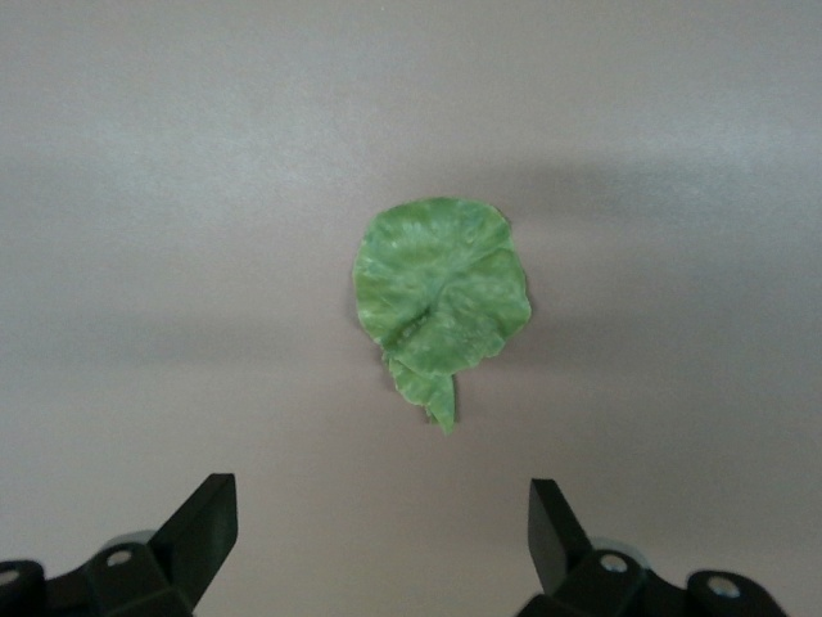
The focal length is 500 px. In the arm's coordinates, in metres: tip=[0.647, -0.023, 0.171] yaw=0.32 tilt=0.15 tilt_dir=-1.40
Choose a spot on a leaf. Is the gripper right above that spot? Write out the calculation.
Leaf: pixel (438, 269)
Where the gripper would land: (403, 360)
Offset right in the picture ≈ 0.022 m
Offset up in the picture ≈ 0.054 m
Picture right, in the arm's axes = (cos(yaw), sin(yaw)) = (cos(0.32), sin(0.32)) = (0.949, 0.315)
Picture up, in the arm's axes = (-sin(yaw), cos(yaw)) = (-0.315, 0.949)
Move = offset right × picture right + offset up × picture up = 0.022 × (0.949, 0.315) + 0.054 × (-0.315, 0.949) = (0.004, 0.058) m
Target = tip + move = (0.647, -0.023) + (0.004, 0.058) = (0.651, 0.035) m
Distance to move = √(0.004² + 0.058²) = 0.058 m
Lined up (within 0.02 m)? 0.058 ≥ 0.02, so no
